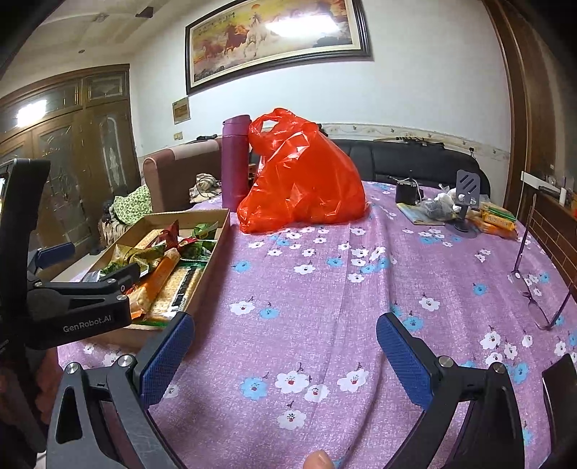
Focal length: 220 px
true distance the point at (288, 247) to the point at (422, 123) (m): 1.628
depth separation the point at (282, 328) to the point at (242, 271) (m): 0.089
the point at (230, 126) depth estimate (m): 0.425
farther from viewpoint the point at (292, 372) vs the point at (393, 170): point at (393, 170)
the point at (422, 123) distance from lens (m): 1.218
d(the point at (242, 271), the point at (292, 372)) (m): 0.167
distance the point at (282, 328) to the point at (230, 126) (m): 0.426
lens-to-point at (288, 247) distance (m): 0.346
